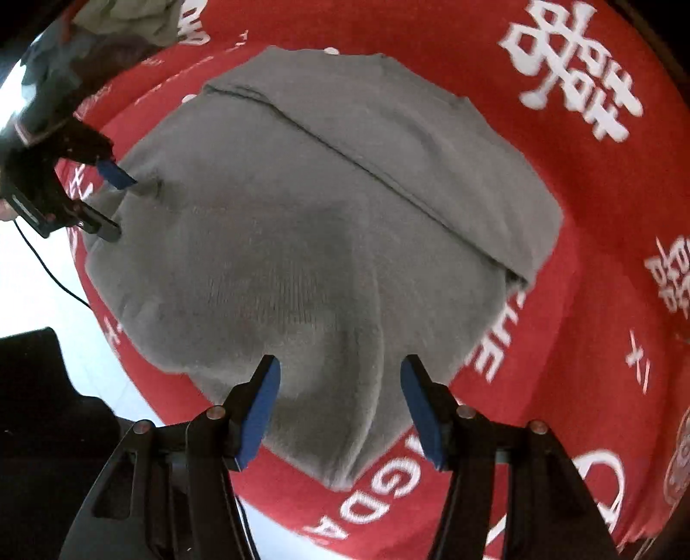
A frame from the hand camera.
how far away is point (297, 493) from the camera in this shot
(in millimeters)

171

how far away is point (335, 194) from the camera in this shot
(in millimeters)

190

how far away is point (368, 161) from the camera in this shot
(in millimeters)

194

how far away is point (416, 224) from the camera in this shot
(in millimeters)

189

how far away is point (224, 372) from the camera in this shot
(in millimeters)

156

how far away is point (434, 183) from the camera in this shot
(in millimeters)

189

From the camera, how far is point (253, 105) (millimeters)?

222

